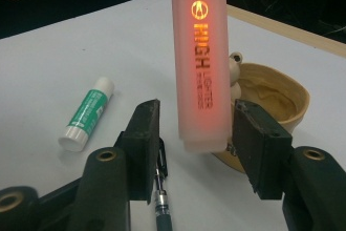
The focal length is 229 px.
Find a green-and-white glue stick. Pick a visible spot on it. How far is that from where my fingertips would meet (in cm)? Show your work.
Where the fingertips would meet: at (194, 117), depth ≈ 11.2 cm
Green-and-white glue stick: at (88, 113), depth ≈ 24.2 cm
Forward = object depth − fingertip depth = 24.2 − 11.2 = 13.0 cm
Right of the fingertips ≈ -10.3 cm
Down from the fingertips ≈ 0.3 cm
Distance = √(forward² + right² + down²) = √(13.0² + (-10.3)² + 0.3²) = 16.6 cm
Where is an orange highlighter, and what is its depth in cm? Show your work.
Pixel: (202, 68)
Edge pixels: (175, 66), (228, 64)
Size in the image = √((228 − 175)² + (66 − 64)²) = 53 px
Actual size ≈ 2.4 cm
Distance = focal length × actual size / size in the image = 229 × 2.4 / 53 = 10.4 cm
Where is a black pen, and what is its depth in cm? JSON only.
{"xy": [160, 192], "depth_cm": 19.2}
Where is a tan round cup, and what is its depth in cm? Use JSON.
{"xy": [291, 91], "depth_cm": 19.7}
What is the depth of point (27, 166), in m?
0.221
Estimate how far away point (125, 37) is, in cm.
41.4
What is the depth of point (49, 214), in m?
0.062
